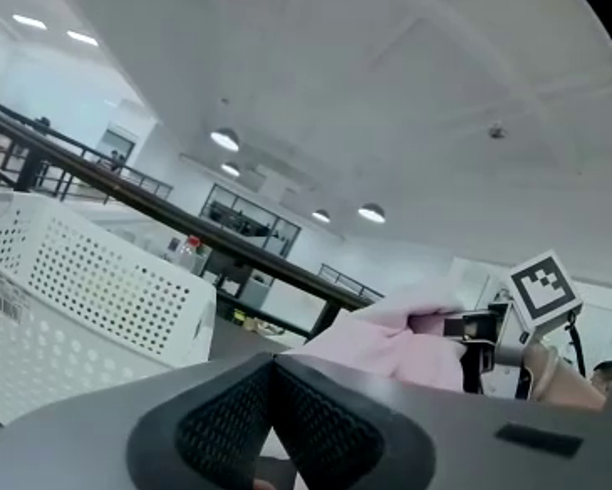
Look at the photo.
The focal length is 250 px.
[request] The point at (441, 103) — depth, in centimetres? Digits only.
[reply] 300.3
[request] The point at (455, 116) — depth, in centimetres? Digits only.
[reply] 310.4
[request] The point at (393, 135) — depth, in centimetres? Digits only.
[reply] 405.2
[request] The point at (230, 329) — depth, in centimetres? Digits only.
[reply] 79.3
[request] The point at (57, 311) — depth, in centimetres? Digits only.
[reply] 13.8
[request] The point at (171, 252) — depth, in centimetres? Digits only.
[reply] 755.2
